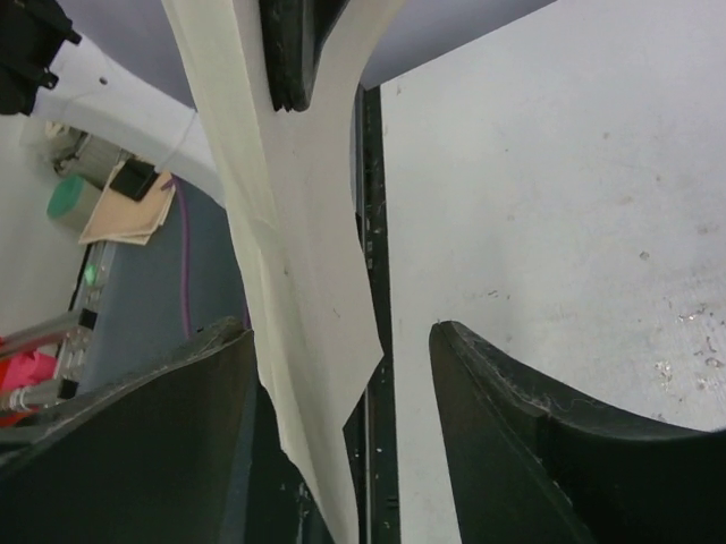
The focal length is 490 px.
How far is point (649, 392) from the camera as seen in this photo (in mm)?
374

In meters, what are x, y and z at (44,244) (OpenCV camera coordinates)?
(-1.613, -0.141, 2.427)

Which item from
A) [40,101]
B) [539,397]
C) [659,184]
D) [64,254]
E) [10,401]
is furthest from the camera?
[64,254]

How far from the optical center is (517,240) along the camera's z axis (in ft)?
1.59

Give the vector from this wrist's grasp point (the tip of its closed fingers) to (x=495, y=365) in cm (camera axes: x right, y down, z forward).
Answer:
(3.3, 0.0, -5.4)

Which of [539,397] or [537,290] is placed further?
[537,290]

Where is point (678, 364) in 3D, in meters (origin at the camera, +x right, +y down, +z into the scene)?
(0.236, 0.069, 0.372)

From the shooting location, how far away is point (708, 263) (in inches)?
15.44

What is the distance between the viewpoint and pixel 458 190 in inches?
21.59

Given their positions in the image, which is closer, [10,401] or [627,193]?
[627,193]

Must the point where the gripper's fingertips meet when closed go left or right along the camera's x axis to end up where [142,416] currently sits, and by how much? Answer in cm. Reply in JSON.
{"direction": "left", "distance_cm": 2.7}

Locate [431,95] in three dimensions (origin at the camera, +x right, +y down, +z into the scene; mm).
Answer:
(89, -229, 640)

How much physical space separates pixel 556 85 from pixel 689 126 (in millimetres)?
146

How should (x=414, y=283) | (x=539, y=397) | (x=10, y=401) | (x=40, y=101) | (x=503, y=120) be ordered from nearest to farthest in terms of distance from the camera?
(x=539, y=397) → (x=40, y=101) → (x=414, y=283) → (x=503, y=120) → (x=10, y=401)

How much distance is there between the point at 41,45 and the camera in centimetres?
37.0

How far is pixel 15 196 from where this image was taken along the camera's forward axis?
2.36m

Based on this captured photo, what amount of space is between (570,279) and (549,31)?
326mm

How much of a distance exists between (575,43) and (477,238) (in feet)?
0.85

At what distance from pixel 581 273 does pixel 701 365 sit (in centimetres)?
11.5

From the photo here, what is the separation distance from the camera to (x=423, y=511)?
89mm

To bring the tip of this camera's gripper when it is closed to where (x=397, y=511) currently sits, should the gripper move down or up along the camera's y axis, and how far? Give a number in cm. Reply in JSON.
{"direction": "down", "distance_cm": 18.9}

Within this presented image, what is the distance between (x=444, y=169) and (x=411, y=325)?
7.61 inches

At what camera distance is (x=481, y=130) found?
571 millimetres

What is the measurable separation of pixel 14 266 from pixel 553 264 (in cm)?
258.5

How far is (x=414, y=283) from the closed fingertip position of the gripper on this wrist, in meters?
0.38

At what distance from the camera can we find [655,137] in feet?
1.51

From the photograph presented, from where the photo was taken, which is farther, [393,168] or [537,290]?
[393,168]
